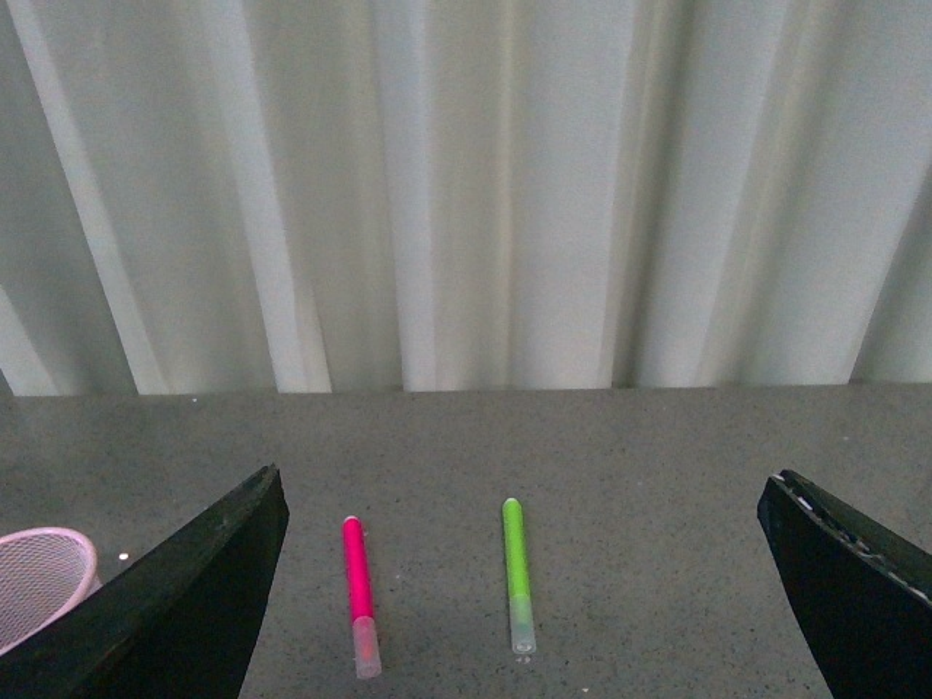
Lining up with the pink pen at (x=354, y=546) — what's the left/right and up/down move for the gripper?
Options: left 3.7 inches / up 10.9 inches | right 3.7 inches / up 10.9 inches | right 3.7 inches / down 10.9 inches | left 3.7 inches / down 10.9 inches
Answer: left 3.7 inches / down 10.9 inches
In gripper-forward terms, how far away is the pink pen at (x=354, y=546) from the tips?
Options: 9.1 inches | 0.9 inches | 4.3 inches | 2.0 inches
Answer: 9.1 inches
